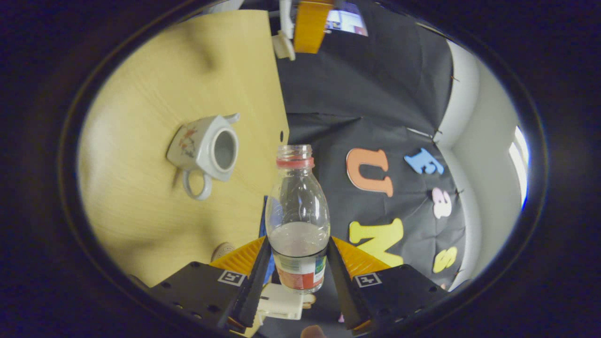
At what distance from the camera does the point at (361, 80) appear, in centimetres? Approximately 80.5 cm.
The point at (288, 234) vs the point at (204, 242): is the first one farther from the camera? No.
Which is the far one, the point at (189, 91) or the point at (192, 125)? I'd go with the point at (189, 91).
